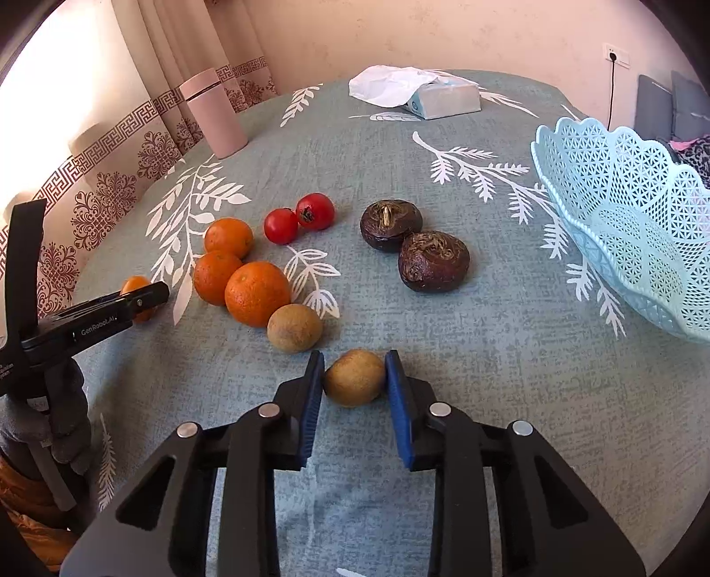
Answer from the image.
* **Euclidean point (398, 398)–point (285, 161) (centimetres):** 29.3
* **proximity winner point (195, 339) vs point (398, 398):** point (398, 398)
* **point (201, 343) observed depth (centimetres):** 16.2
* **point (144, 310)–point (352, 359) distance (centimetres):** 17.1
